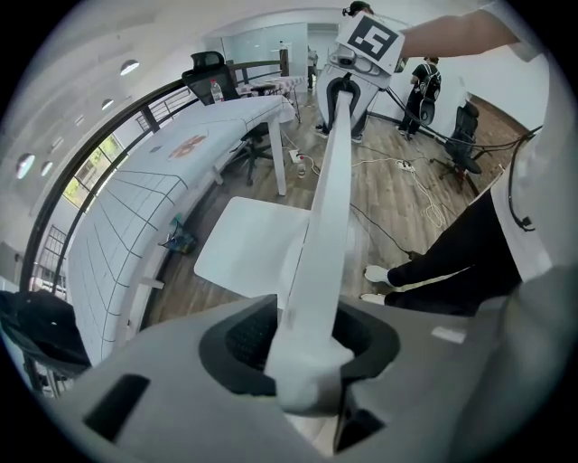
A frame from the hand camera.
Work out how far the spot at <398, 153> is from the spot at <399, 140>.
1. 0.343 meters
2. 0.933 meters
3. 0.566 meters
3
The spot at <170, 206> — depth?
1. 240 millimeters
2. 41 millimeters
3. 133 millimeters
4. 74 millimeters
1
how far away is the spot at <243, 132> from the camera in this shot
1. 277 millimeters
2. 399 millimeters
2
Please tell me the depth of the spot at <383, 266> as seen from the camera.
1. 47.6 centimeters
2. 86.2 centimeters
2
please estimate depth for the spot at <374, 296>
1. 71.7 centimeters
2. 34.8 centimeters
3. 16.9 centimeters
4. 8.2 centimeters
1
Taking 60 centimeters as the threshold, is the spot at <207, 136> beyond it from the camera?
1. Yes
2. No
2
